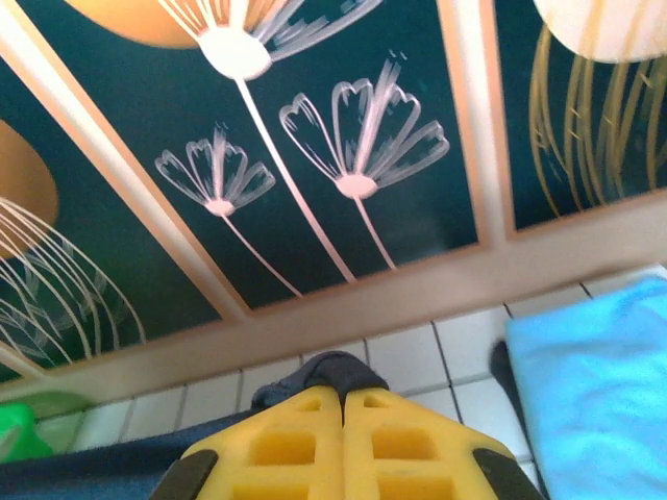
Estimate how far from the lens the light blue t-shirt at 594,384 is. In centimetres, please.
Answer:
around 39.1 cm
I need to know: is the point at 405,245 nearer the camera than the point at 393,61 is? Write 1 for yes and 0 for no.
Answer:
0
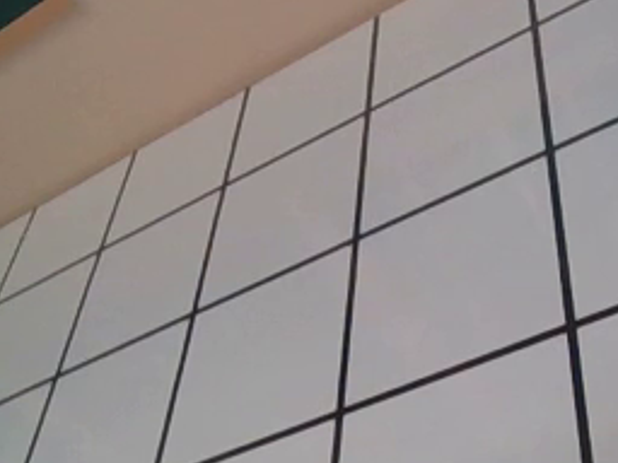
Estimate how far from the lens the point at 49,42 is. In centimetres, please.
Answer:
around 63.6 cm
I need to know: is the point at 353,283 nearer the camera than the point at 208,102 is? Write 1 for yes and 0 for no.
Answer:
1
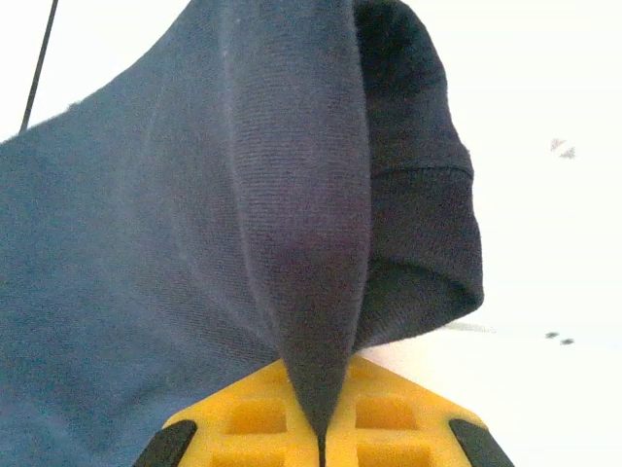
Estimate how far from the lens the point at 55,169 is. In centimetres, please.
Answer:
around 19.8 cm
